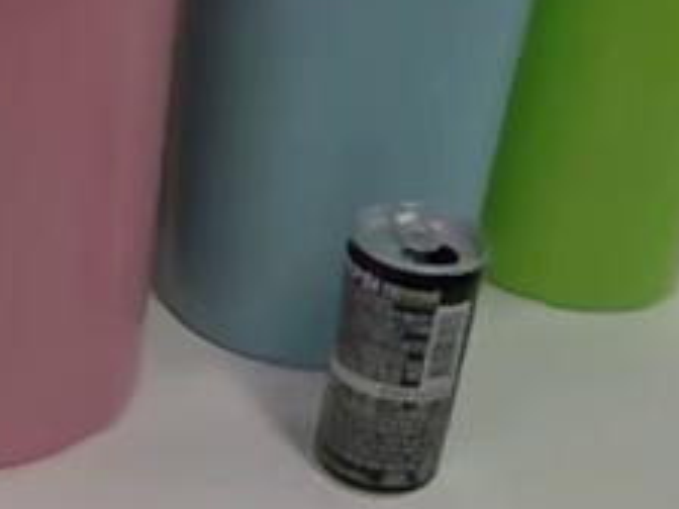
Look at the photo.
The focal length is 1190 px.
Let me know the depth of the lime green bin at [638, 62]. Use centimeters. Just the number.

56.4

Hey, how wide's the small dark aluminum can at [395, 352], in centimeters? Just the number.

4.9

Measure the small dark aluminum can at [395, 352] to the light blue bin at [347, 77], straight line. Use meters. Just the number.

0.115

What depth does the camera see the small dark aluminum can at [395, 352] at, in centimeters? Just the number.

43.6

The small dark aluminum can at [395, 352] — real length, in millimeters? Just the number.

110

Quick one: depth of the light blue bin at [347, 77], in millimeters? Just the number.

475

